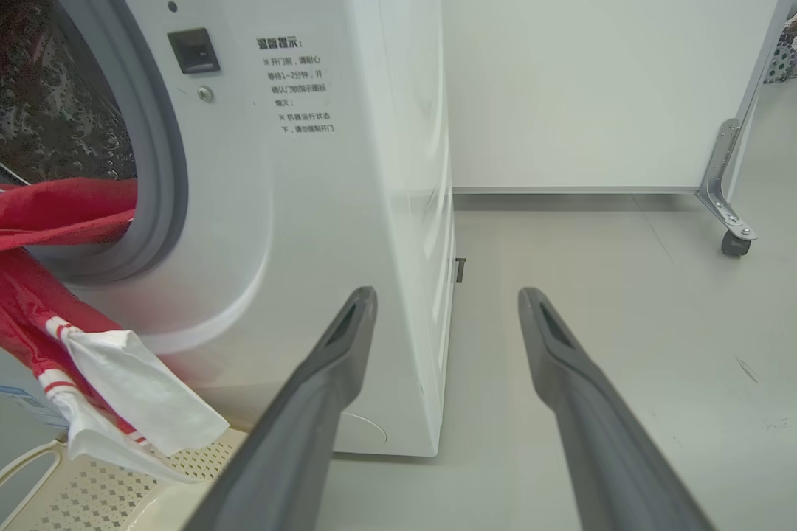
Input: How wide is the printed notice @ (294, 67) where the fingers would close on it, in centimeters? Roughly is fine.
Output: 3 centimeters
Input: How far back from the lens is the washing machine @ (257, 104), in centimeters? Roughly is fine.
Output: 19 centimeters
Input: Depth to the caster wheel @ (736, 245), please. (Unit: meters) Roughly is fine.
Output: 0.70 meters
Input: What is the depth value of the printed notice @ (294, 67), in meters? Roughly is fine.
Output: 0.17 meters
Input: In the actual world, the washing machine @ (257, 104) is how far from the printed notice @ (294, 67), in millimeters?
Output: 29 millimeters
